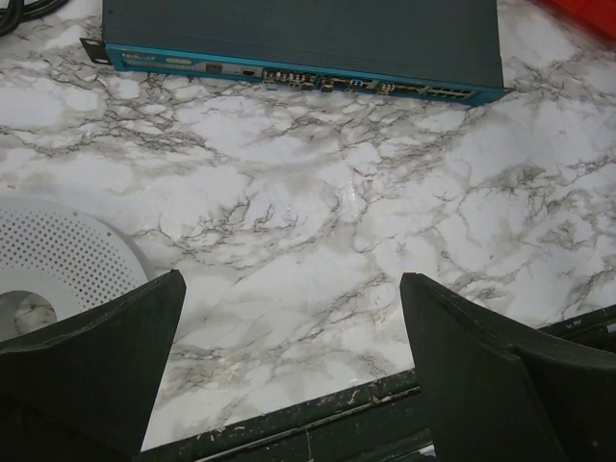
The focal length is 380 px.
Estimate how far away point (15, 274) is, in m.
0.290
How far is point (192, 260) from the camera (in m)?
0.388
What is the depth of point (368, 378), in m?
0.429
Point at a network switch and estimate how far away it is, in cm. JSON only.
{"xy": [290, 39], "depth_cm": 39.0}
